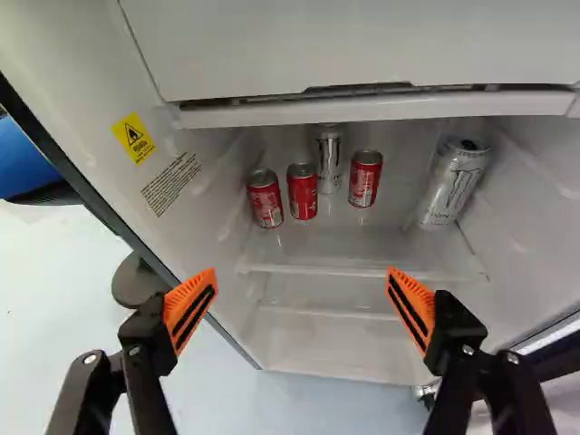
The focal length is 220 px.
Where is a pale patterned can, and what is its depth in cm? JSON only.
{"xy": [453, 184], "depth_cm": 31.7}
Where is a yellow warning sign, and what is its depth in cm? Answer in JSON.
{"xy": [134, 138], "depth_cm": 17.7}
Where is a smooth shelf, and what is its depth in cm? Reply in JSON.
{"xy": [362, 243], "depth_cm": 59.2}
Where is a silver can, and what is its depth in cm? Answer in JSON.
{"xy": [331, 163], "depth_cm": 43.6}
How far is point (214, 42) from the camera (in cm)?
15.3
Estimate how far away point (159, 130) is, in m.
0.200
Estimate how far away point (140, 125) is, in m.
0.180
